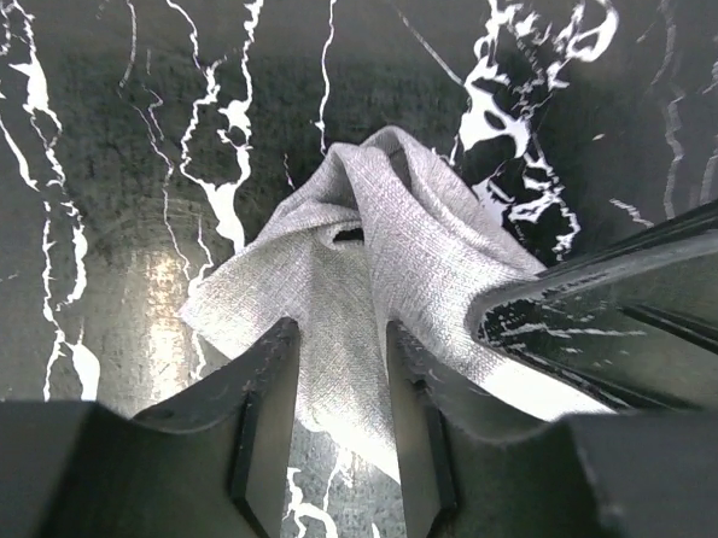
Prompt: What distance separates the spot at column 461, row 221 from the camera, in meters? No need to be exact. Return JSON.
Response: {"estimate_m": 0.15}

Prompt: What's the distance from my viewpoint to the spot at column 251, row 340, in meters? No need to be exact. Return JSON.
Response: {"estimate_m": 0.16}

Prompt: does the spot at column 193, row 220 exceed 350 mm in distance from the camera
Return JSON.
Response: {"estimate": false}

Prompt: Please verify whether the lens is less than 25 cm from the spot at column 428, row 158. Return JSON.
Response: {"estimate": true}

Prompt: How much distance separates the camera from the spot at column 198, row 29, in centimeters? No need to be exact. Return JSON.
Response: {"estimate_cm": 16}

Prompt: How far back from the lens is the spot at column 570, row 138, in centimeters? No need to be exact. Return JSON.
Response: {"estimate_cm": 18}

